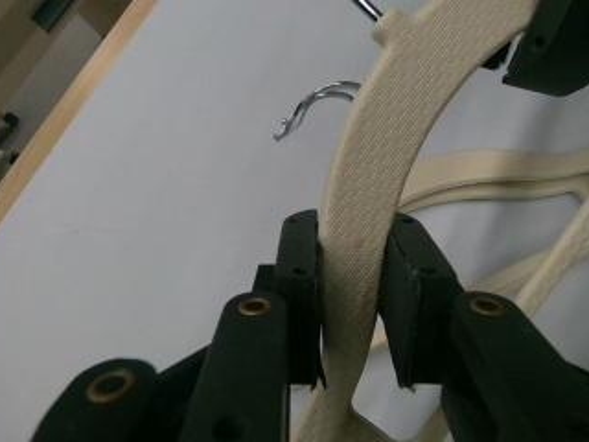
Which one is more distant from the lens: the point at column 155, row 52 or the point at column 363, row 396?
the point at column 155, row 52
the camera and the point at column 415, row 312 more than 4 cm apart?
yes
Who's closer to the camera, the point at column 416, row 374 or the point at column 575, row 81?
the point at column 416, row 374
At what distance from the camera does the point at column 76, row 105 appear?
40.9 cm
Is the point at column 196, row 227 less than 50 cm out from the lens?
yes
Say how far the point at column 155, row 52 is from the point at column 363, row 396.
32.3 cm
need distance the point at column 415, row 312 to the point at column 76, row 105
43.5 cm
